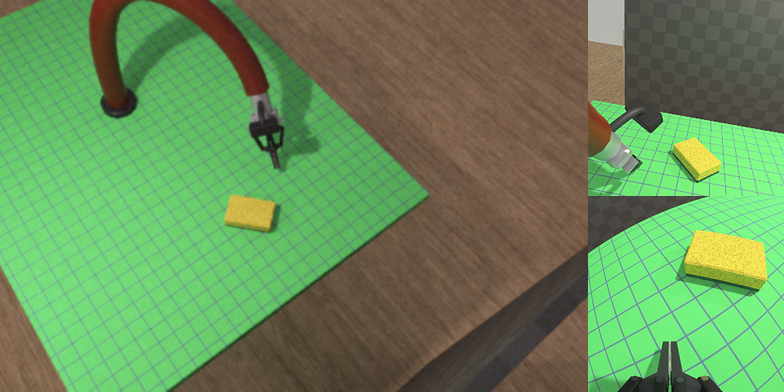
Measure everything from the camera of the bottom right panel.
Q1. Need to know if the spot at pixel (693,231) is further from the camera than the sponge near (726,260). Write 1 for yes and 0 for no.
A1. 1

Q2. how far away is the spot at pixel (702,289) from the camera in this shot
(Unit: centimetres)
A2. About 17.3 centimeters.

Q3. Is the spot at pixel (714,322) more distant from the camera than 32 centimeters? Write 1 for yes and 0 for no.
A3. 0

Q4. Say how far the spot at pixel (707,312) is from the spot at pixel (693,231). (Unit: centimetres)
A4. About 15.5 centimeters.

